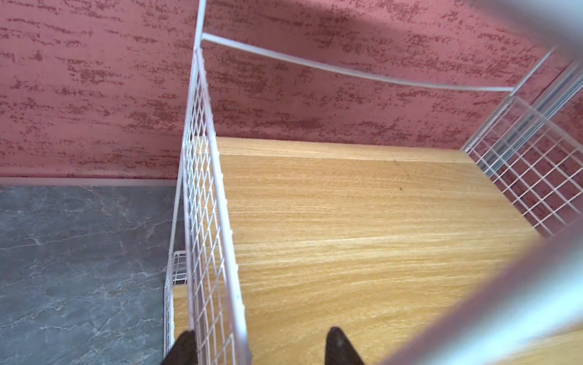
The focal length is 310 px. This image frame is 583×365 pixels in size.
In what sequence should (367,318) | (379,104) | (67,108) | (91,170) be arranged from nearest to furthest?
1. (367,318)
2. (67,108)
3. (91,170)
4. (379,104)

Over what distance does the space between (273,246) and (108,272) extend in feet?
0.993

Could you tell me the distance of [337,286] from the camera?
190mm

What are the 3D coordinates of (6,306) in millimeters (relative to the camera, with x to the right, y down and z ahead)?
(-321, 130, 318)

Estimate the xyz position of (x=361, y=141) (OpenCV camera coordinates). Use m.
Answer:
(0.131, -0.074, 0.609)

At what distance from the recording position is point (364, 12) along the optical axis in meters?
0.418

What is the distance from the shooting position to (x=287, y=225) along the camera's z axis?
20.7cm

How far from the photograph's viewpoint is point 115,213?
1.430 ft

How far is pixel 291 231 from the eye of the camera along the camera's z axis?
205mm

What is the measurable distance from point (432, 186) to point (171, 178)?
0.417 meters

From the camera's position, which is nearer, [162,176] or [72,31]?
[72,31]

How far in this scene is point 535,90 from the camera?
669 millimetres

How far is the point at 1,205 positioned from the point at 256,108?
1.246 feet

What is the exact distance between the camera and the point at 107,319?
34.8 centimetres

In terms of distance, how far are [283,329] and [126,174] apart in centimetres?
43.9

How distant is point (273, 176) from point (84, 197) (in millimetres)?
359

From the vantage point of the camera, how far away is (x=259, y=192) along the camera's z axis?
218 mm

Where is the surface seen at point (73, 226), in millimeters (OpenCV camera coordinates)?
(-303, 58, 400)

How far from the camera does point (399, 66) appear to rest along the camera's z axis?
504mm

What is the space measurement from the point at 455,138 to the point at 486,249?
0.503 m

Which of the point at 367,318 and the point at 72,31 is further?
the point at 72,31

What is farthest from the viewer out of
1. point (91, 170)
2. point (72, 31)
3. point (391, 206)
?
point (91, 170)

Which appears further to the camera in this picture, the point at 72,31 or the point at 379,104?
the point at 379,104
